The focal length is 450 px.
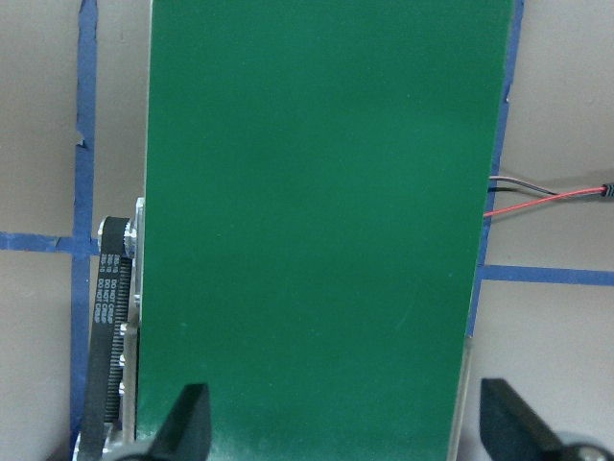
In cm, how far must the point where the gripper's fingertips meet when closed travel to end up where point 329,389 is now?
5.0

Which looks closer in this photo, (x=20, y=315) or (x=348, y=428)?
(x=348, y=428)

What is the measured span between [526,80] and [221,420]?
0.832 ft

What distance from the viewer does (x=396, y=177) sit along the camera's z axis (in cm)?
19.6

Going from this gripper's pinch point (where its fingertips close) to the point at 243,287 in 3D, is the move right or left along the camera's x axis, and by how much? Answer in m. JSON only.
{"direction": "left", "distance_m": 0.041}

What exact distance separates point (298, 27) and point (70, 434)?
0.268 metres

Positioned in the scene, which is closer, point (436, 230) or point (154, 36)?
point (154, 36)

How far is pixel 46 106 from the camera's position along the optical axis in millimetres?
242

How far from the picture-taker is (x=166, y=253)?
0.620 feet

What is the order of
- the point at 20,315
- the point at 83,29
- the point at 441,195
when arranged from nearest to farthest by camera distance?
the point at 441,195, the point at 83,29, the point at 20,315

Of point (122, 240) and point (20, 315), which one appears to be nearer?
point (122, 240)

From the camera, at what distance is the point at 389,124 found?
192 millimetres

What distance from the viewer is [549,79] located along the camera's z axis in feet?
0.881

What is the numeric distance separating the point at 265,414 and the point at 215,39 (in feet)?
0.538

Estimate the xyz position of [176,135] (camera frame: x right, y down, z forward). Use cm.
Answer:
(-5.4, -3.9, 18.2)

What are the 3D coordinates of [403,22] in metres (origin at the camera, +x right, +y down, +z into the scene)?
(0.039, -0.087, 0.186)

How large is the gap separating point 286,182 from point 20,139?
160mm

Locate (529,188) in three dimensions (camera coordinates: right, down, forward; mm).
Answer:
(137, -26, 278)

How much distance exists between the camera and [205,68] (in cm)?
17.9

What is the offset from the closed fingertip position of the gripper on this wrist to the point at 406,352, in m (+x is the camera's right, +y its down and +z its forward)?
(0.034, -0.001, 0.048)

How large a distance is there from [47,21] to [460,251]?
242 millimetres

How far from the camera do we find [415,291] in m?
0.204

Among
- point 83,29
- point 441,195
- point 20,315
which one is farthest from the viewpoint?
point 20,315

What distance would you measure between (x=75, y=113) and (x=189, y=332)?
0.141 m

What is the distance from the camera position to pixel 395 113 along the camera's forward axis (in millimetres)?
191

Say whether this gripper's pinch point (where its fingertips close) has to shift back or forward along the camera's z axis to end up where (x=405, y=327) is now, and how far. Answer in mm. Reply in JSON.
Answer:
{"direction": "forward", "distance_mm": 46}

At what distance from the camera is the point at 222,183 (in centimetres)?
18.8
